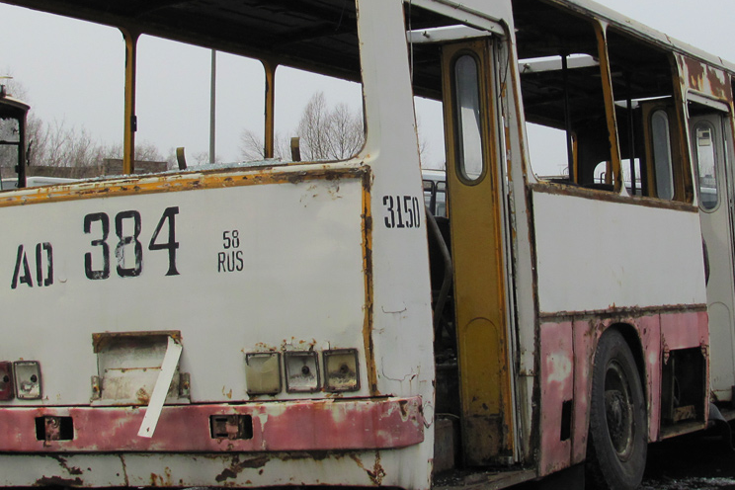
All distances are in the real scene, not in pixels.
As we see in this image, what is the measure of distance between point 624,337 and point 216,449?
3.12 meters

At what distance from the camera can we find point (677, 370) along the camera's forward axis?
817 centimetres

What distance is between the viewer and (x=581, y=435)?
6492mm

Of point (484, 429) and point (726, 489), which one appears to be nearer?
point (484, 429)

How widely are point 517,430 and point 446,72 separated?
1793 millimetres

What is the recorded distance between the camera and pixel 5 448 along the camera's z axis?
17.9 ft

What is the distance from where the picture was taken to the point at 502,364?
5.80m

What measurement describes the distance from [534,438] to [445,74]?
1.84m

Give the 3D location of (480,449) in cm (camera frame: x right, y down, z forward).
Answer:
(54, 98, 582)

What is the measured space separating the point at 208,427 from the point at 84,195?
122 centimetres

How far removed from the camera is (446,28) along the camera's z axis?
19.6 ft

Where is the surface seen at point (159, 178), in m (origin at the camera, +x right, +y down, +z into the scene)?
(-0.90, -0.29, 5.25)

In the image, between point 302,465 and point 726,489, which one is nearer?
point 302,465

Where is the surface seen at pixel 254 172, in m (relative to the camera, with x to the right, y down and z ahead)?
(-0.47, -0.30, 5.02)

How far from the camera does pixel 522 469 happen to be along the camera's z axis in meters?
5.84

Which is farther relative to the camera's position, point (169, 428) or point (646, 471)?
point (646, 471)

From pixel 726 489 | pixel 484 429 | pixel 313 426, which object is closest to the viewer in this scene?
pixel 313 426

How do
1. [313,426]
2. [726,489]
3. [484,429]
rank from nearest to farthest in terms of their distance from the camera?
[313,426] → [484,429] → [726,489]

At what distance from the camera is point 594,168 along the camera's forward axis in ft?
23.2

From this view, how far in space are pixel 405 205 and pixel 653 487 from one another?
143 inches

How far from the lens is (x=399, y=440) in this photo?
4.79 m

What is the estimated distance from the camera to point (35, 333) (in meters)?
5.52

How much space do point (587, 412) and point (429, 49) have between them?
2146 mm
